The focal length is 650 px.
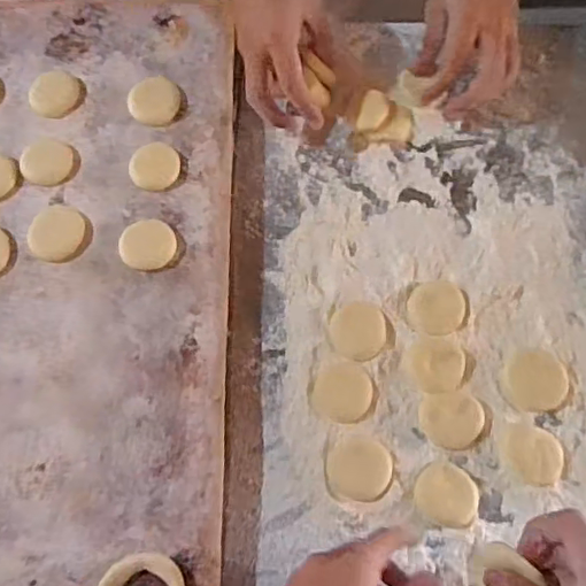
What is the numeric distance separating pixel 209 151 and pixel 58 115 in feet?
0.505

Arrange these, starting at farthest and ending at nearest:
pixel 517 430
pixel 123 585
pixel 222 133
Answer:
pixel 222 133 → pixel 517 430 → pixel 123 585

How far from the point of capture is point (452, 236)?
0.620 m

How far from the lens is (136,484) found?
1.686 feet

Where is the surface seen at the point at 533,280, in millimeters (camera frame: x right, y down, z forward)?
(215, -11, 599)

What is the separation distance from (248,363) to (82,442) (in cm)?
15.6

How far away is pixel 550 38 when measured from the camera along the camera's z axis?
0.680 metres

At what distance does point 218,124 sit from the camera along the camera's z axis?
0.629 m

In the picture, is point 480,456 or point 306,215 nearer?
point 480,456

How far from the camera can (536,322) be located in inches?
22.99

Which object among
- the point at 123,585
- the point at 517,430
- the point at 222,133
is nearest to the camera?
the point at 123,585

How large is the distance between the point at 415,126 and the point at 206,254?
9.84 inches

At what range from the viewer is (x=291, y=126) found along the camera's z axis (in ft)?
2.150

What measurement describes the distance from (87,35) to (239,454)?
0.449 metres

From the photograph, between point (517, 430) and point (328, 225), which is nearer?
point (517, 430)

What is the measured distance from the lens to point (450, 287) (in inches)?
23.14

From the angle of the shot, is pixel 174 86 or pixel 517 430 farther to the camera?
pixel 174 86

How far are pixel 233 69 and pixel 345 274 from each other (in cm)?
23.7

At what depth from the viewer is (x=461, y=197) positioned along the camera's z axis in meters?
0.637

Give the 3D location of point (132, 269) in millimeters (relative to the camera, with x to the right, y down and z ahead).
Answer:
(-143, -21, 574)

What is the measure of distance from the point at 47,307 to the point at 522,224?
1.448 ft

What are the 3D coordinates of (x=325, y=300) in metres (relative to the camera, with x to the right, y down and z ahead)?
(0.029, 0.007, 0.595)

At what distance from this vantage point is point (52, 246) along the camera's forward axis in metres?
0.580
